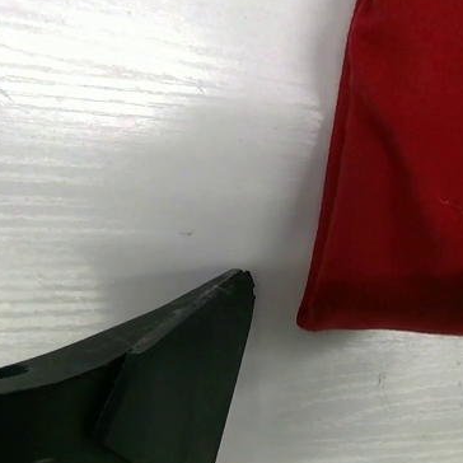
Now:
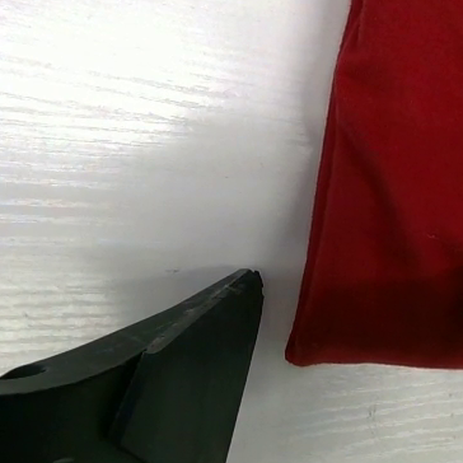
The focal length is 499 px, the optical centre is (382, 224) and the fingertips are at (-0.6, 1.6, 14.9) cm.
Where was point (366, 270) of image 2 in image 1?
[380, 234]
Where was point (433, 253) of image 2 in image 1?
[446, 218]
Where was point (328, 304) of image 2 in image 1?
[340, 270]
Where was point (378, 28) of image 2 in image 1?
out of view
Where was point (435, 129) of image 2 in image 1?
[447, 96]
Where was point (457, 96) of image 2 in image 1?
out of view
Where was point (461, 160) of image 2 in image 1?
out of view
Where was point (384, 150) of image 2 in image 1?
[397, 116]
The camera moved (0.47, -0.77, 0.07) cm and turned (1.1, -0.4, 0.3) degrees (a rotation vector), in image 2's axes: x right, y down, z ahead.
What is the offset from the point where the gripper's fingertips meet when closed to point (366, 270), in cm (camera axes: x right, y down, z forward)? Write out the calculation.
Same point in image 1: (380, 234)
Lens distortion: small
Corrected for the turn = (380, 234) rotated by (-1.1, 0.4, -0.3) degrees = (384, 244)
Disparity in y = 244 - 270 = -26 px
Pixels from centre = 244 - 224 = 20 px
Depth = (focal length * move down - pixels from centre * move ahead) / disparity = (499 * (-0.77) - 20 * 0.07) / (-26) = (-384.23 - 1.4) / (-26) = -385.63 / (-26) = 14.8 cm
Right of the camera = (x - centre x) * depth / focal length = (366 - 382) * 14.8 / 499 = -0.5 cm
Down from the camera = (y - centre y) * depth / focal length = (270 - 224) * 14.8 / 499 = 1.4 cm
Offset = (right, down, depth) - fingertips = (-0.5, 1.4, 14.8) - (-0.6, 1.6, 14.9) = (0.1, -0.2, -0.1) cm
Is that point where the fingertips would close? yes
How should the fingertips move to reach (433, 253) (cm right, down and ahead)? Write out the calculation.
Same point in image 1: (446, 218)
Lens distortion: small
Corrected for the turn = (446, 218) rotated by (-1.1, 0.4, -0.3) degrees = (450, 227)
Disparity in y = 227 - 253 = -26 px
Pixels from centre = 227 - 224 = 3 px
Depth = (focal length * move down - pixels from centre * move ahead) / disparity = (499 * (-0.77) - 3 * 0.07) / (-26) = (-384.23 - 0.21) / (-26) = -384.44 / (-26) = 14.8 cm
Right of the camera = (x - centre x) * depth / focal length = (433 - 382) * 14.8 / 499 = 1.5 cm
Down from the camera = (y - centre y) * depth / focal length = (253 - 224) * 14.8 / 499 = 0.9 cm
Offset = (right, down, depth) - fingertips = (1.5, 0.9, 14.8) - (-0.6, 1.6, 14.9) = (2.1, -0.7, -0.1) cm
Is that point where the fingertips would close? maybe
